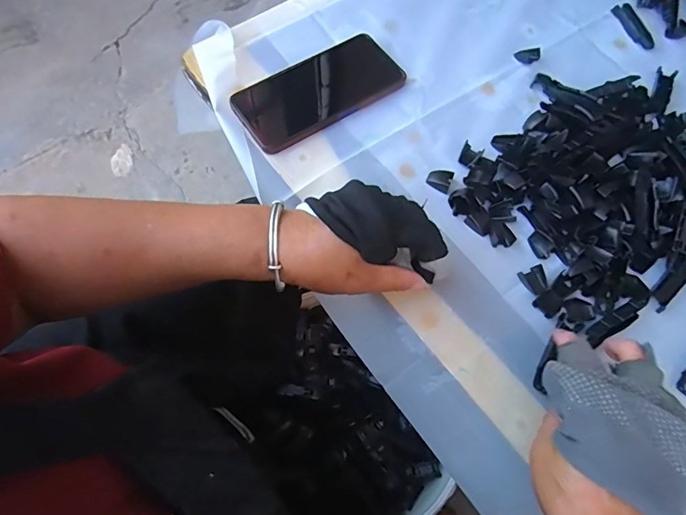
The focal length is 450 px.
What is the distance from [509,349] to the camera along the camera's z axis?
35.7 centimetres

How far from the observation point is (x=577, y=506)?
25.8cm

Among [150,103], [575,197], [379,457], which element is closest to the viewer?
[575,197]

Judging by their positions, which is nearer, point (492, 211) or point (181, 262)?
point (181, 262)

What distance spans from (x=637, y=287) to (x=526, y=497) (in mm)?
191

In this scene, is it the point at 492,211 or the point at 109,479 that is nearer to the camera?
the point at 109,479

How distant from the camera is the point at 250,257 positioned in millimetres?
301

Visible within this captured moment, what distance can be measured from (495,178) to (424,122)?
0.290ft

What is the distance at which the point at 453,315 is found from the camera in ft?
1.20

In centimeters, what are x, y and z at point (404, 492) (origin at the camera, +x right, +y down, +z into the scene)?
(7.2, 27.7, 53.7)

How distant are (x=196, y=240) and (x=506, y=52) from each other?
390 mm

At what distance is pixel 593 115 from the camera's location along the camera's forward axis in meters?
0.42

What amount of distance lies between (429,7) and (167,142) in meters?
0.67

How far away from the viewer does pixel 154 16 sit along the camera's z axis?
3.610 ft

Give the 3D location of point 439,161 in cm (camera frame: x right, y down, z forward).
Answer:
(9.1, -9.0, 42.8)

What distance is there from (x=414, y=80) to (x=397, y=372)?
291mm

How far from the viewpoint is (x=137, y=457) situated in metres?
0.22

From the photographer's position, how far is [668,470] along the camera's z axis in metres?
0.27

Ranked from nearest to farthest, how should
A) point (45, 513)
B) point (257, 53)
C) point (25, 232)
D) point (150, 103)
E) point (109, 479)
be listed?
point (45, 513), point (109, 479), point (25, 232), point (257, 53), point (150, 103)

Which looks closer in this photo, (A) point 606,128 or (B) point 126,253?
(B) point 126,253

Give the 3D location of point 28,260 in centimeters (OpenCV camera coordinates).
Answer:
(-19.9, 0.2, 28.3)

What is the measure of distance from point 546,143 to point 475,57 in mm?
131

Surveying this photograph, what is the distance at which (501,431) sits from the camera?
0.34 metres
